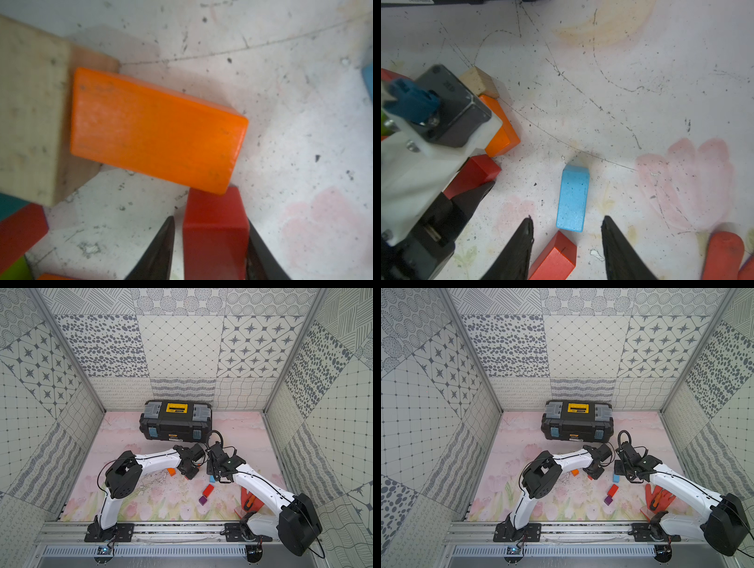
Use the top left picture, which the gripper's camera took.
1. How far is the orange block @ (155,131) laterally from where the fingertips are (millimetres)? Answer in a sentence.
With respect to the gripper tips, the lateral displacement of the orange block @ (155,131) is 18 mm left.
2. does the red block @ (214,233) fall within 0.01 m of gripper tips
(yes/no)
No
